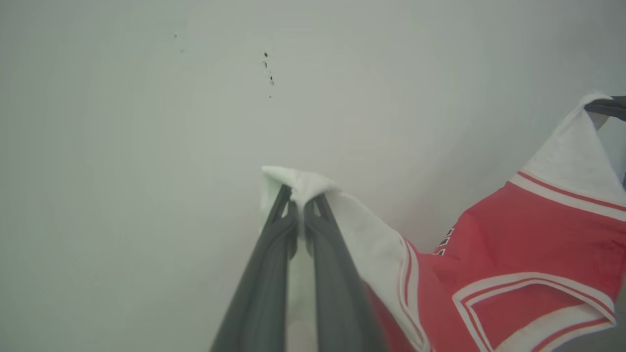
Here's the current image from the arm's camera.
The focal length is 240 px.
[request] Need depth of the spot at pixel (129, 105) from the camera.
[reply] It's 11.7 inches away.
